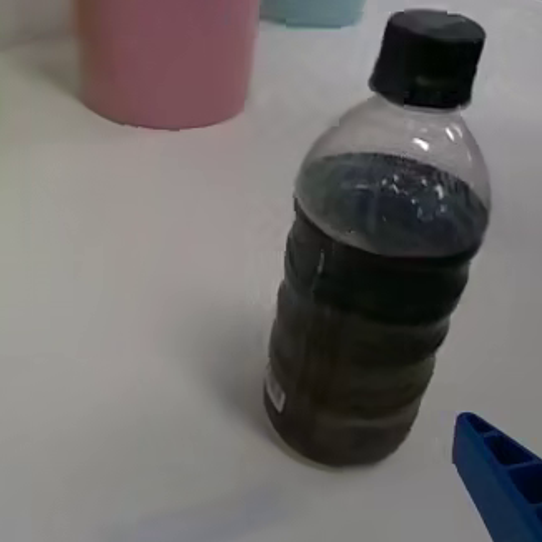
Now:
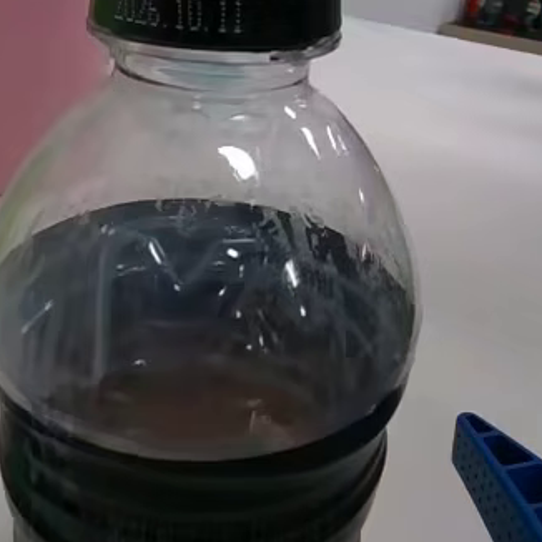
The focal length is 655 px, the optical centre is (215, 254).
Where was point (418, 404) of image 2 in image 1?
[479, 294]
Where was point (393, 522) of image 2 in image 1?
[457, 356]
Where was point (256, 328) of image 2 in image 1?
[424, 212]
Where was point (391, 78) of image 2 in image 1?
hidden
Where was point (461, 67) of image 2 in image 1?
out of view
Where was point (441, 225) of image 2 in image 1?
[510, 174]
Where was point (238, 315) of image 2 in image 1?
[417, 206]
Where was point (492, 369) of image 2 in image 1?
[534, 277]
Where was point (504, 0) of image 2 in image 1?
out of view
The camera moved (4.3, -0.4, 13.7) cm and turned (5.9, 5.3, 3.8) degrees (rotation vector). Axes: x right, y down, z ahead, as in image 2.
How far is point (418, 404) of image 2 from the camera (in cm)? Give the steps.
Match in image 1: (479, 294)
Lens distortion: small
Corrected for the turn = (479, 294) rotated by (-5.9, -5.3, -3.8) degrees = (417, 345)
Disparity in y = 345 - 404 = -59 px
Pixels from centre = 345 - 254 = 91 px
Depth = (focal length * move down - pixels from centre * move ahead) / disparity = (655 * (-0.4) - 91 * 13.7) / (-59) = (-262 - 1246.7) / (-59) = -1508.7 / (-59) = 25.6 cm
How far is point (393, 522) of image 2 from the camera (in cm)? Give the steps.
Match in image 1: (457, 356)
Lens distortion: small
Corrected for the turn = (457, 356) rotated by (-5.9, -5.3, -3.8) degrees = (403, 408)
Disparity in y = 408 - 522 = -114 px
Pixels from centre = 408 - 254 = 154 px
Depth = (focal length * move down - pixels from centre * move ahead) / disparity = (655 * (-0.4) - 154 * 13.7) / (-114) = (-262 - 2109.8) / (-114) = -2371.8 / (-114) = 20.8 cm
